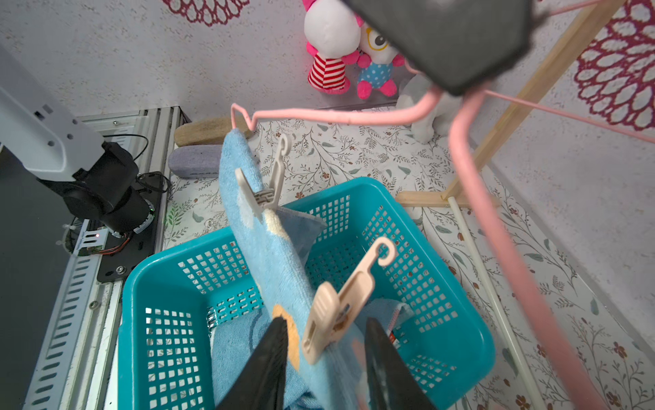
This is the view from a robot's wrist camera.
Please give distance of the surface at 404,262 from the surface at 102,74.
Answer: 71.6 cm
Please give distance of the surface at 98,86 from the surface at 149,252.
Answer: 41.4 cm
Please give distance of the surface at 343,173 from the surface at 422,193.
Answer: 17.2 cm
